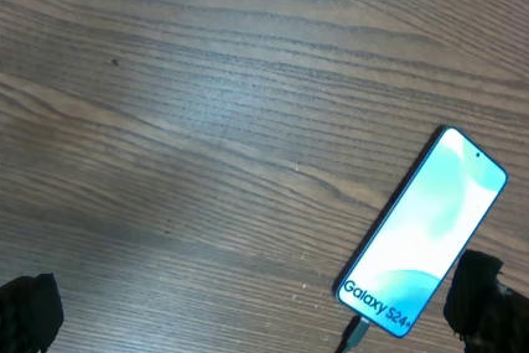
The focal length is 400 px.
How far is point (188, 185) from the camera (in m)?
0.266
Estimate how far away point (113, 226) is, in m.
0.257
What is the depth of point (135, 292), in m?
0.266
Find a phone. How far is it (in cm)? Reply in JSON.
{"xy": [450, 191], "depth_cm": 30.5}
